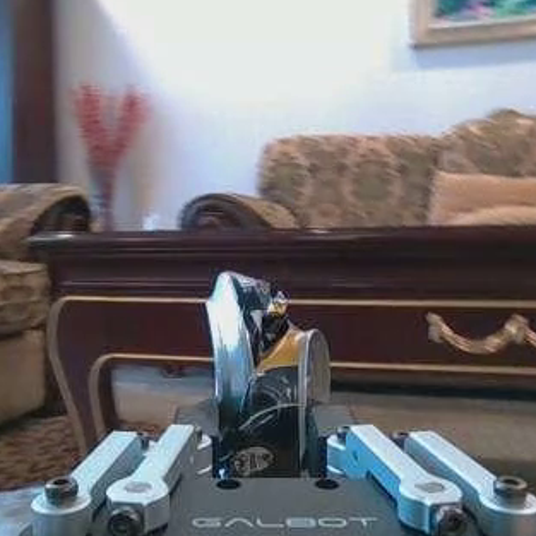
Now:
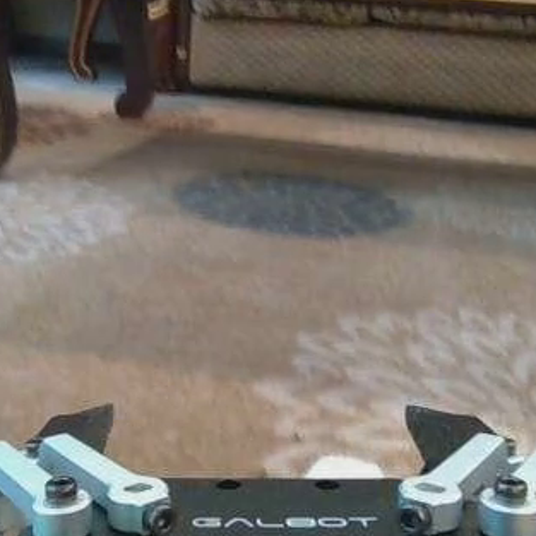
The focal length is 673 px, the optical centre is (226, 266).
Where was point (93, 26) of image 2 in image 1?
hidden
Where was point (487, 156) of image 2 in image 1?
out of view
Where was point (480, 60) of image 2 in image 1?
out of view
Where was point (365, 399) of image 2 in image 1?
out of view
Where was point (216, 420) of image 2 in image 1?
out of view
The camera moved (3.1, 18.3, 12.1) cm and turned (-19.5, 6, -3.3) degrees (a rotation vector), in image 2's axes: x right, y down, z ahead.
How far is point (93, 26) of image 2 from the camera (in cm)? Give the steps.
Same point in image 1: hidden, so can't triangulate
Estimated depth ≈ 228.8 cm
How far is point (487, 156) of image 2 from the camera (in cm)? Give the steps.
Same point in image 1: out of view, so can't triangulate
Estimated depth ≈ 153.0 cm
